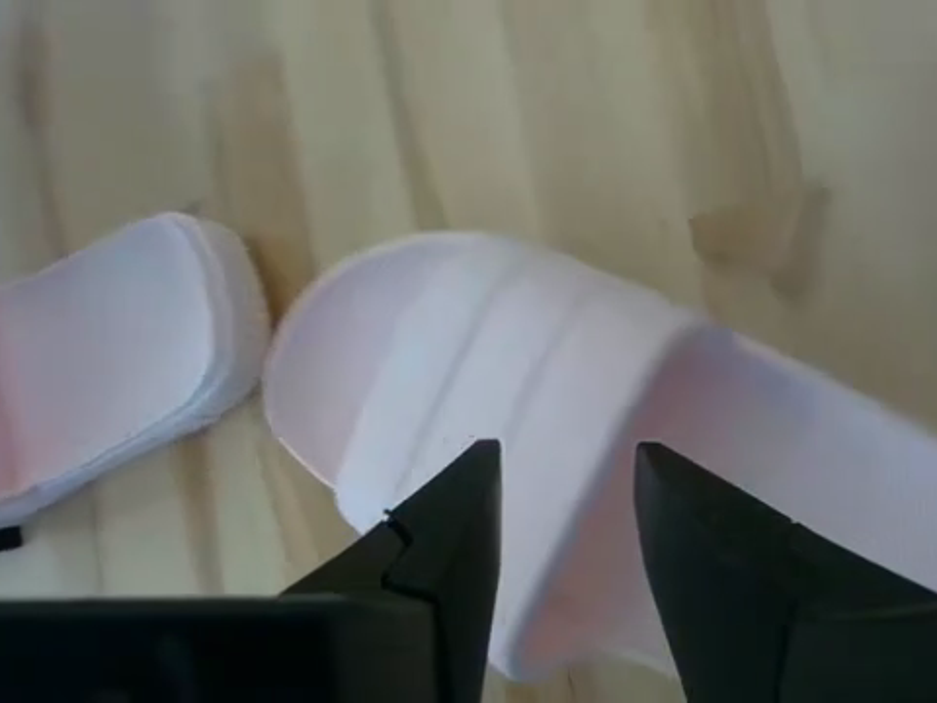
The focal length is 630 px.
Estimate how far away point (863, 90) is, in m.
0.206
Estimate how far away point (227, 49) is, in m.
0.278
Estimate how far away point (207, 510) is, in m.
0.270
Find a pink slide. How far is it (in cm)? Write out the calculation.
Location: (57, 370)
Opposite edges: (32, 277), (88, 480)
Apparent size = √((88 − 32)² + (480 − 277)²) = 211 px
Real size ≈ 9.1 cm
Depth = focal length × real size / apparent size = 630 × 9.1 / 211 = 27.2 cm
